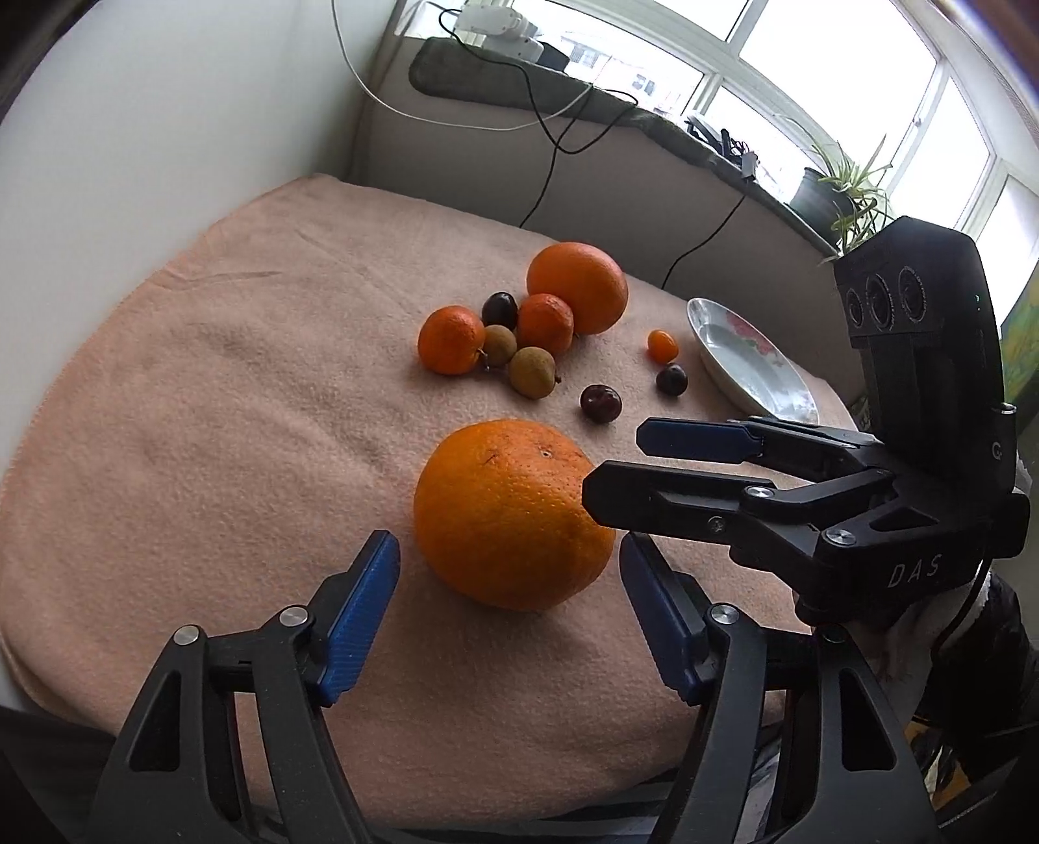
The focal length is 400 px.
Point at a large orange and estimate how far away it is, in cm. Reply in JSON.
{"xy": [503, 526], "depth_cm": 11.0}
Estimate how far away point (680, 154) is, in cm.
41.2
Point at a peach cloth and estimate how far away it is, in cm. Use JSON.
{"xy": [254, 414], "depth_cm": 15.1}
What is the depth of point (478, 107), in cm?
38.4
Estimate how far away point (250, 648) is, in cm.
6.2
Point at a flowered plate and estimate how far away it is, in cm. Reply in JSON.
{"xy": [745, 364], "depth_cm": 37.3}
